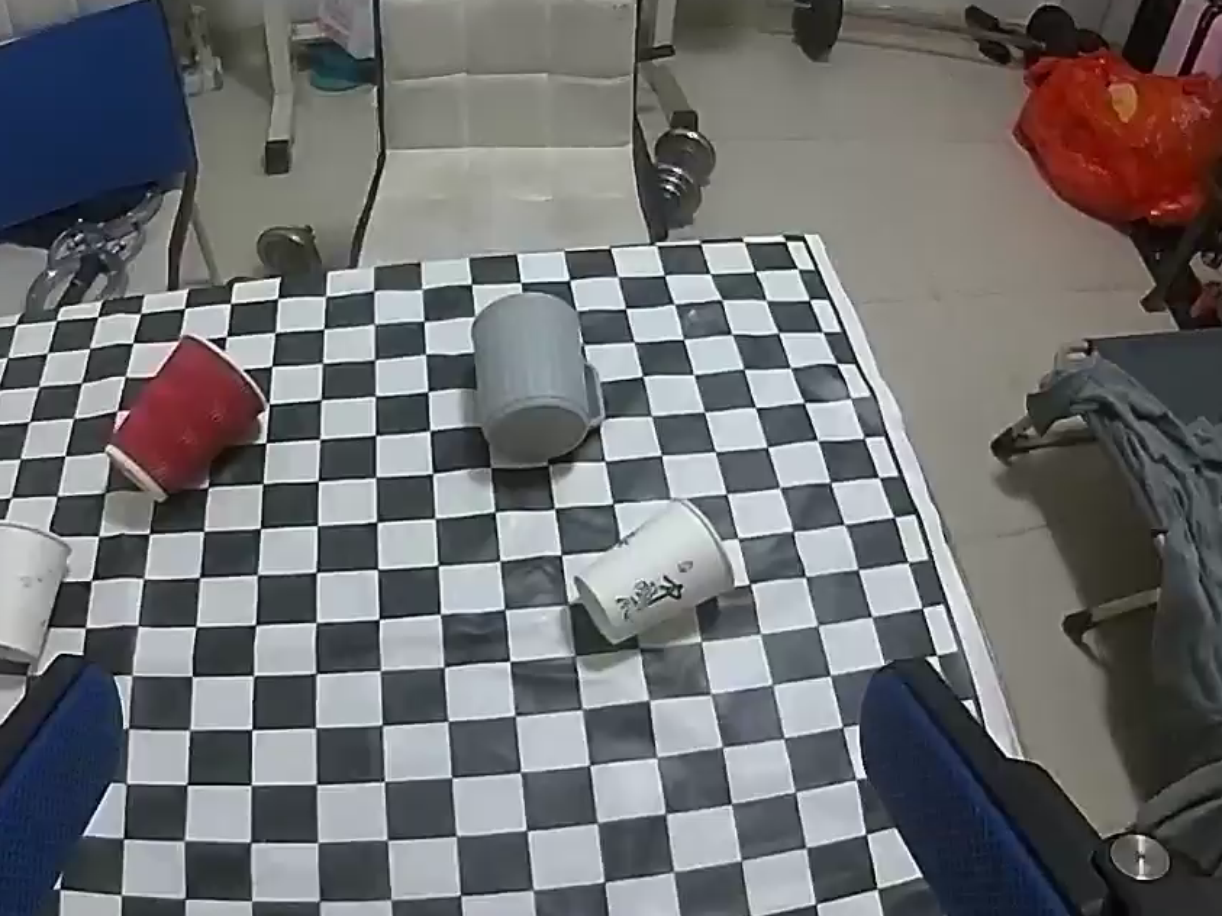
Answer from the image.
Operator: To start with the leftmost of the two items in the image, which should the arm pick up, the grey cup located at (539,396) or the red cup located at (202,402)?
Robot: the red cup
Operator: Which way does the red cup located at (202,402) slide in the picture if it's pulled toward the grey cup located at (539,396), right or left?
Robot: right
